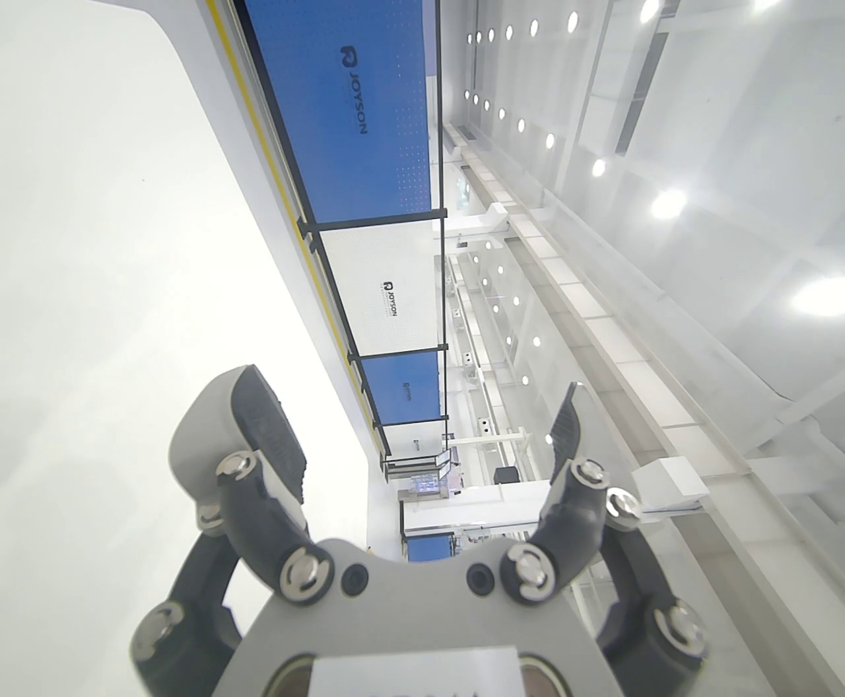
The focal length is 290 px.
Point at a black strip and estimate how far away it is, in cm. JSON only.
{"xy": [436, 216], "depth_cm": 183.1}
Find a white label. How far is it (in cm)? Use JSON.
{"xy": [467, 671], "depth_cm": 4.6}
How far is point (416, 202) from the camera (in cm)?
177.1
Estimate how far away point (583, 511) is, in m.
0.071
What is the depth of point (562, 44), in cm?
419.1
